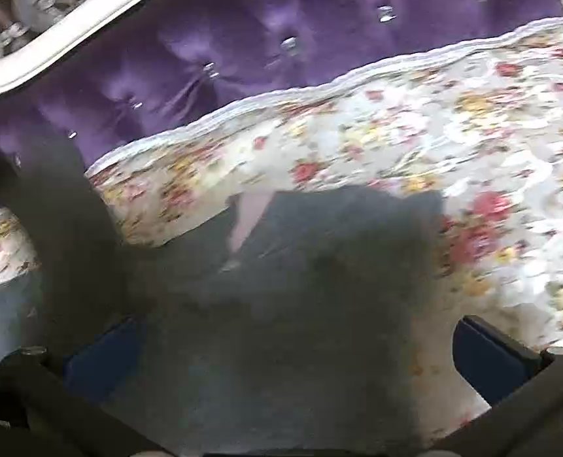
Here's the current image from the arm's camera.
true distance the surface at (414,369) to the surface at (352,142) - 195 mm
camera range to the surface at (163,43) - 450 mm
the surface at (414,369) camera range - 203 mm
larger camera distance the surface at (409,47) or the surface at (531,234) - the surface at (409,47)
the surface at (148,137) observed depth - 500 mm
far object the surface at (55,421) vs the surface at (352,142) - the surface at (352,142)
